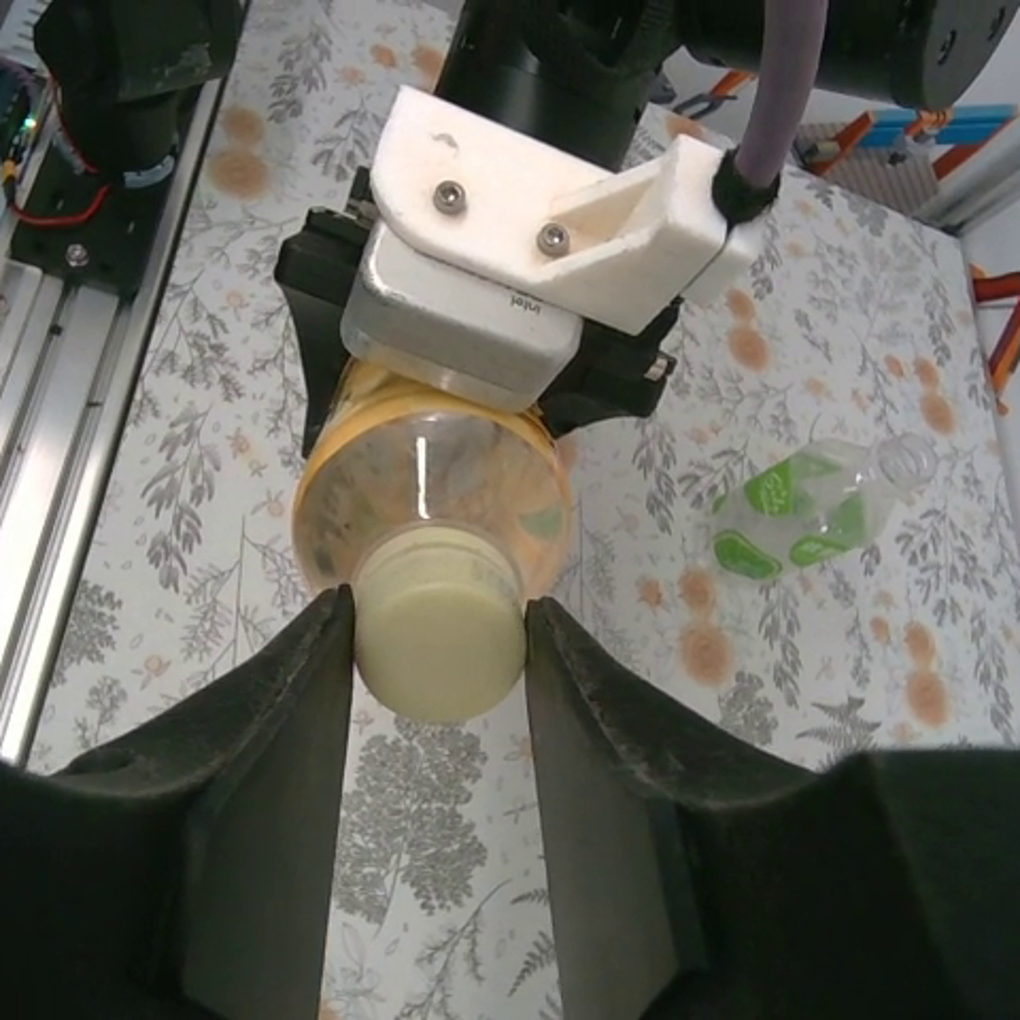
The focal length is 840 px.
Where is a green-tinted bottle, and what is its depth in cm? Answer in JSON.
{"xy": [810, 502], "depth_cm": 48.4}
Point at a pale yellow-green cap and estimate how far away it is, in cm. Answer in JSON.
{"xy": [440, 621], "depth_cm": 13.9}
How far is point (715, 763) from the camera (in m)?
0.076
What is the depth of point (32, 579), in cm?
41.3
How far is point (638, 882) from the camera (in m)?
0.063
